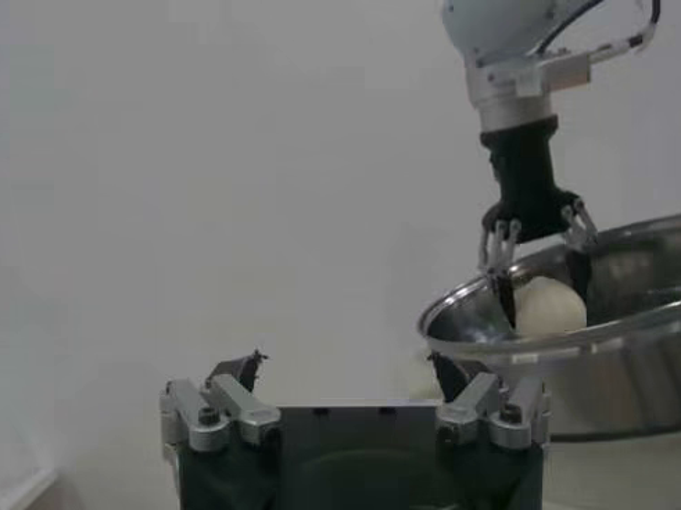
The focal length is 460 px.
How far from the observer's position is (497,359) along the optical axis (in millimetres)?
322

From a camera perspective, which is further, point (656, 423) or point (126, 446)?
point (126, 446)

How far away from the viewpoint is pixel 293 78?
67.4 cm

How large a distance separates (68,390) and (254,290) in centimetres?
31.1

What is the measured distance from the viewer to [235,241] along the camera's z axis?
67.8 cm

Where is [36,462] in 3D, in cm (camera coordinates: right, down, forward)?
(-45.5, 31.0, 65.7)

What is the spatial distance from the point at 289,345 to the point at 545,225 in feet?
1.385

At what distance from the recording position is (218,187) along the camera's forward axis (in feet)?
2.194

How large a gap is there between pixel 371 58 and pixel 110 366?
60.3 centimetres

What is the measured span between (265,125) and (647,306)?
0.528 meters

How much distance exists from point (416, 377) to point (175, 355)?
0.429m

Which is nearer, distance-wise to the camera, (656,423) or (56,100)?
(656,423)

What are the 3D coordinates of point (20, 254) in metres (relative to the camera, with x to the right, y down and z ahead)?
(-0.457, -0.001, 0.627)

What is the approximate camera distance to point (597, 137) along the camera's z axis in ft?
2.389

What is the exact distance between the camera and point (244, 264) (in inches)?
26.88

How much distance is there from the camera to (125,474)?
68.2 cm

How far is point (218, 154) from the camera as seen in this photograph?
0.665m

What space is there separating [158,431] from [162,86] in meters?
0.515

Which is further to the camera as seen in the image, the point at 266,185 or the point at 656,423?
the point at 266,185

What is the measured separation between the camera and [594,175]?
731mm

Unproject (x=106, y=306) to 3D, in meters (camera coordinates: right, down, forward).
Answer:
(-0.345, 0.076, 0.655)
